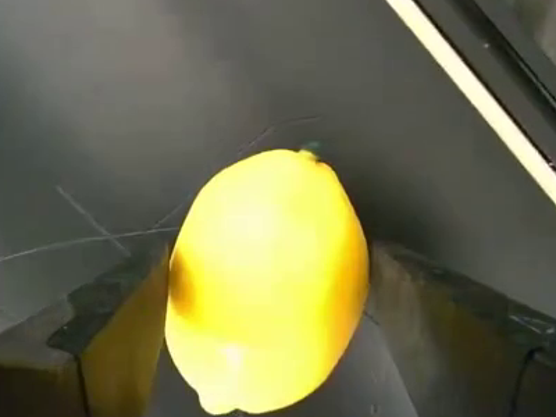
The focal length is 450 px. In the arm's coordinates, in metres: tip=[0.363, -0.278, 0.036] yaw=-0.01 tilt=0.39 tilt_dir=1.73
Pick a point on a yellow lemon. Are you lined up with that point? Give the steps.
Yellow lemon: pixel (268, 274)
Where the gripper would land: (272, 259)
Offset right in the picture: about -0.001 m
Offset up in the picture: about -0.002 m
Picture right, in the arm's axes = (cos(yaw), sin(yaw)) = (cos(-0.01), sin(-0.01)) = (1.000, -0.010)
Picture up, in the arm's axes = (-sin(yaw), cos(yaw)) = (0.010, 1.000)
Move = offset right * picture right + offset up * picture up = -0.001 * (1.000, -0.010) + (-0.002) * (0.010, 1.000) = (-0.001, -0.002) m
Target = tip + move = (0.363, -0.278) + (-0.001, -0.002) = (0.362, -0.280) m
Length of the move = sqrt((-0.001)^2 + (-0.002)^2) = 0.002 m
Lined up (within 0.02 m)? 0.002 < 0.02, so yes
